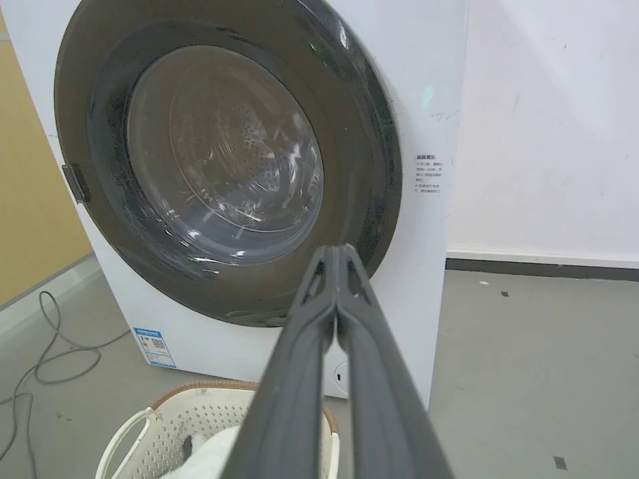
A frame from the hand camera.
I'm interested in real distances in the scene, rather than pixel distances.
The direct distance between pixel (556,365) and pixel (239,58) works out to 82.5 centimeters.
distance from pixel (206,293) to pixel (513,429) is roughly 59.3 centimeters
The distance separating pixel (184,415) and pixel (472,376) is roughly 56.3 centimeters.
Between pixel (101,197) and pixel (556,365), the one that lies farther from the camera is pixel (556,365).
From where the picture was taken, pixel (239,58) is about 39.6 centimeters away.
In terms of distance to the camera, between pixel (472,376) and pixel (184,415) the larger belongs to pixel (472,376).
